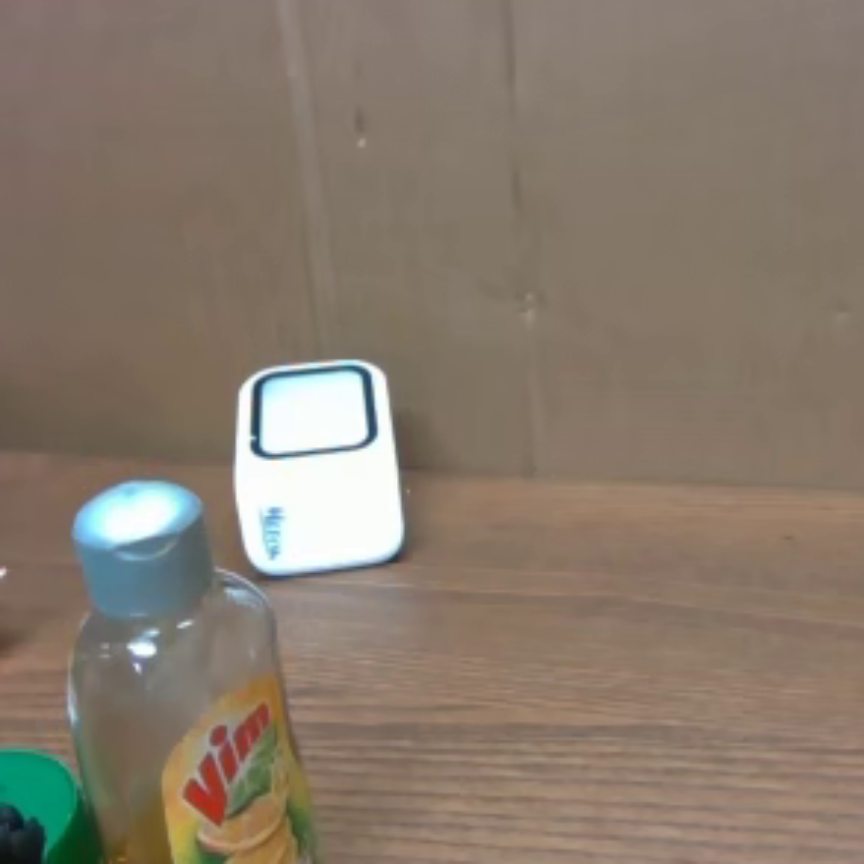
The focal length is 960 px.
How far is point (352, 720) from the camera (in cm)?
42.1
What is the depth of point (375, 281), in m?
0.628
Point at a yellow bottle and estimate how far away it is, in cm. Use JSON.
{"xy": [190, 765], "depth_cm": 24.8}
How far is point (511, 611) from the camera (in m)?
0.499
